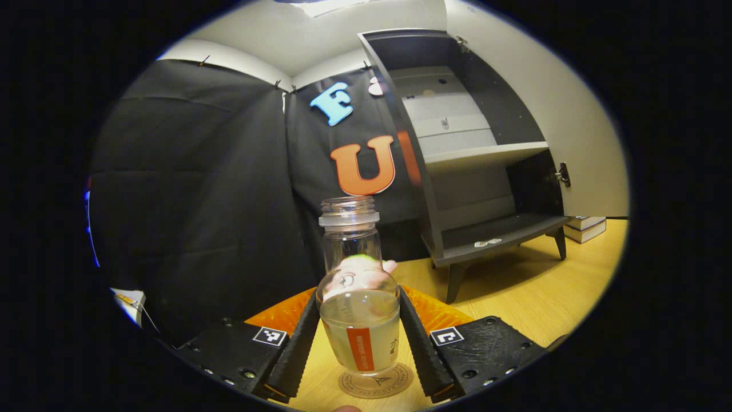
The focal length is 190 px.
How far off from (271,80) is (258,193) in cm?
95.0

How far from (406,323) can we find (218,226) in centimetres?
79.0

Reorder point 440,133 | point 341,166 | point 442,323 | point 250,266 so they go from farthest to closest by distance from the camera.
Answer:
point 341,166, point 250,266, point 440,133, point 442,323

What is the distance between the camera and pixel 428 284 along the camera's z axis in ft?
1.47

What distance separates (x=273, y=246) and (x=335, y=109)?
890mm

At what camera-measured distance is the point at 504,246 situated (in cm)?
25.6

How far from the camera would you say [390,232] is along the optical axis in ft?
2.52

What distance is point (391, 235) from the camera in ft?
2.52

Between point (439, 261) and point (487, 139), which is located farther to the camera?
point (487, 139)

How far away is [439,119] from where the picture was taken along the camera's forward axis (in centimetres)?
54.7

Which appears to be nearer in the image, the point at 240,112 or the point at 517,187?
the point at 517,187

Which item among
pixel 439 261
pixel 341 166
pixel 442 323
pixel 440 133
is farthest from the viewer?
pixel 341 166

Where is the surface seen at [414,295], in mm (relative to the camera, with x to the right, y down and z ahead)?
(40, 78, 123)

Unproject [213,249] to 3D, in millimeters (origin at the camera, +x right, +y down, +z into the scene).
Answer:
(-611, 193, 538)

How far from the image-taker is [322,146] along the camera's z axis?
0.89 meters

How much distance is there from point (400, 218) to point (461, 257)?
47.9cm

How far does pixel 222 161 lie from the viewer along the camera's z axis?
61.4 cm

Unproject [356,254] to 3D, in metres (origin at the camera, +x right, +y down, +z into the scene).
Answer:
(-0.004, 0.033, 0.109)

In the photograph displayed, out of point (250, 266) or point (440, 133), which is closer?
point (440, 133)

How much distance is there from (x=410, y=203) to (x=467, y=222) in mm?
271

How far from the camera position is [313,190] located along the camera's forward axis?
0.87m

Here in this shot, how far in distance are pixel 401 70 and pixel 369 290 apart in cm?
92.0

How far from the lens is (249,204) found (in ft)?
2.32
